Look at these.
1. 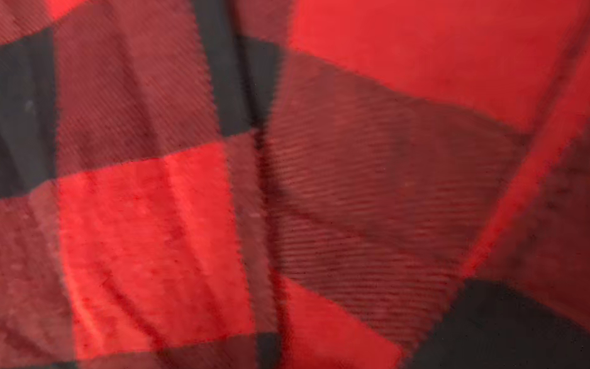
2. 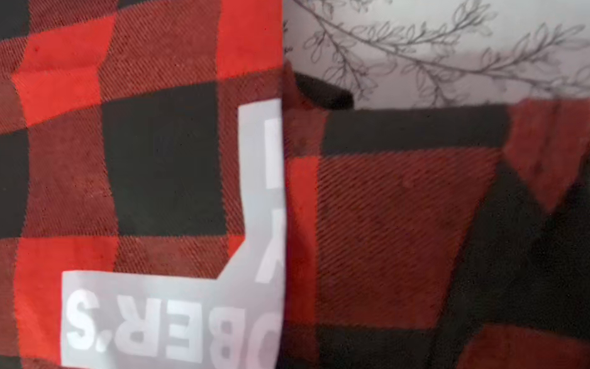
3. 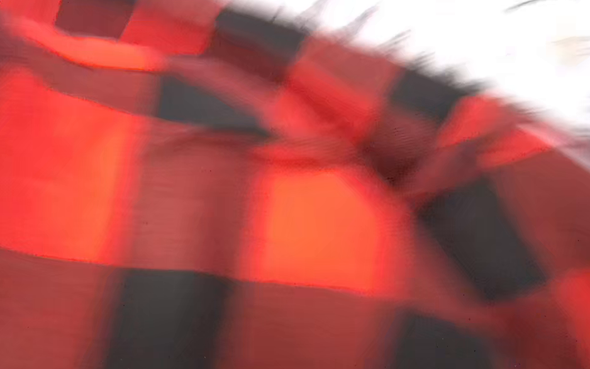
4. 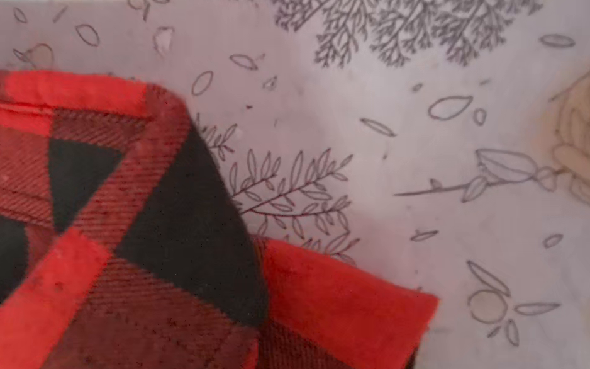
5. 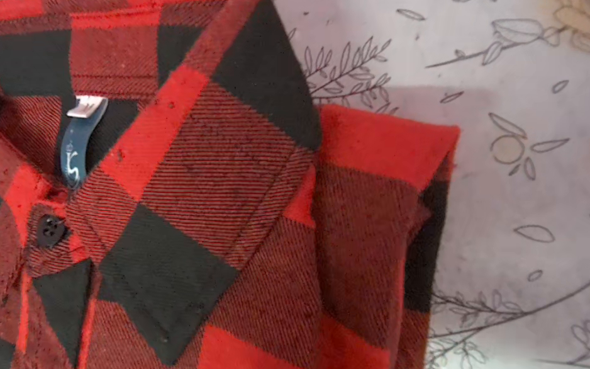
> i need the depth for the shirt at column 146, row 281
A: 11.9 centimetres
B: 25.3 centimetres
A
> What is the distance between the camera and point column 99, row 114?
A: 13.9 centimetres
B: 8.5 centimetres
A
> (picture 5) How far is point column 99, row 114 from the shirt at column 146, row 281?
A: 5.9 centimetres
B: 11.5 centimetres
A
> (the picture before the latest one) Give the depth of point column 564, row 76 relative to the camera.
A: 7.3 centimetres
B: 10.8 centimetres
B
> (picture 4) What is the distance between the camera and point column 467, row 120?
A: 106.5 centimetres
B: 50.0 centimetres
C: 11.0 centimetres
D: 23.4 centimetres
C
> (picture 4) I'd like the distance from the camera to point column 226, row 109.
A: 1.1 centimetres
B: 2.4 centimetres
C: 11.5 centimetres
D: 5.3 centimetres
C
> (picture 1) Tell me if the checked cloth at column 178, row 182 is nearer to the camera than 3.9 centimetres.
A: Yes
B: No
B
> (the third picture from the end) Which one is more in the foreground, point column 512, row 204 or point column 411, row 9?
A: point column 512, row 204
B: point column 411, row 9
A
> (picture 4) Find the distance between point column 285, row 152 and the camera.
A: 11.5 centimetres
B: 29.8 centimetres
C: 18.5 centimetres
A
